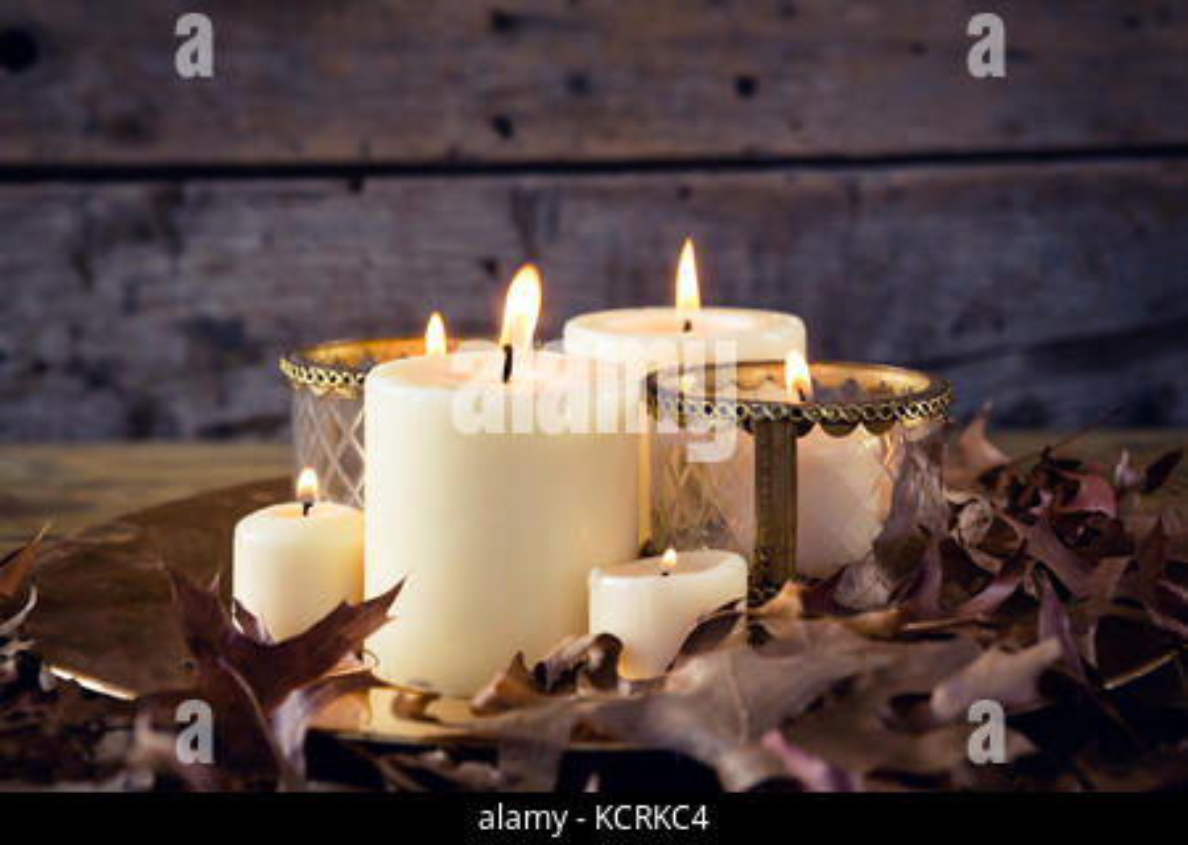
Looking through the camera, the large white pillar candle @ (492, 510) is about 0.615 m away.
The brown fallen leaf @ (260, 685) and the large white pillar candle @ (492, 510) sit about 0.078 m from each other.
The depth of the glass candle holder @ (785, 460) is 0.629 m.
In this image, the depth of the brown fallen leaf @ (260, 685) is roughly 0.589 m.
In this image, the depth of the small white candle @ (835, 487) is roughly 0.651 m.
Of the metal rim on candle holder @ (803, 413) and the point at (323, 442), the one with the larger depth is the point at (323, 442).
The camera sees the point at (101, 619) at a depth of 0.661 m.
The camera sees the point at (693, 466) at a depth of 0.648 m.
